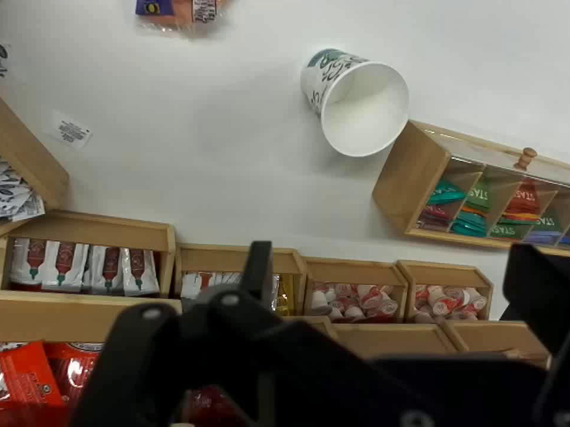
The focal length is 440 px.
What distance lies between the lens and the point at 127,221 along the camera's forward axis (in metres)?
0.51

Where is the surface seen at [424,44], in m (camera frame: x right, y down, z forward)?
(0.158, -0.190, 0.484)

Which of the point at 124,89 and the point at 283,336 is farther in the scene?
the point at 124,89

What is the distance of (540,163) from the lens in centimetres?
58.6

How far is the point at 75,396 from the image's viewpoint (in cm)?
35.6

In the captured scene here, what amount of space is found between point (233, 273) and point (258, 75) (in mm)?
235

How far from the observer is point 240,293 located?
0.12 metres

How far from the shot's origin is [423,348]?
1.728 ft

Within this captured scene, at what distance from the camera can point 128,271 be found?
49.3cm

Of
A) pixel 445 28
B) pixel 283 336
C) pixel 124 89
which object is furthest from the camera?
pixel 445 28

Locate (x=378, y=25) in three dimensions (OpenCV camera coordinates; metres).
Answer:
(0.100, -0.201, 0.460)

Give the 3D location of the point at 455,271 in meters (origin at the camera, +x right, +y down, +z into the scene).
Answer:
(0.278, 0.095, 0.698)

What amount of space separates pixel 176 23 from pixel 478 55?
1.135 feet

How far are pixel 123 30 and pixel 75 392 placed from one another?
1.036 ft

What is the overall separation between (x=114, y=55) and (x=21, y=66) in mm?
79

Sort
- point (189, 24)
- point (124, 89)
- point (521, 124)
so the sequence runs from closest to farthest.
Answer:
point (189, 24) → point (124, 89) → point (521, 124)

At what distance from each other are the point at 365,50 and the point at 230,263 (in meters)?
0.30

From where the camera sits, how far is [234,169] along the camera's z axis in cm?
51.4

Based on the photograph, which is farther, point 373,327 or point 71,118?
point 373,327

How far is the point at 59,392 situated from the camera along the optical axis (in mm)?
346

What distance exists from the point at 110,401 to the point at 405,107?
39.3 centimetres

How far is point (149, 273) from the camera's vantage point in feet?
1.66

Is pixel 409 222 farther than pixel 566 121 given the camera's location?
No
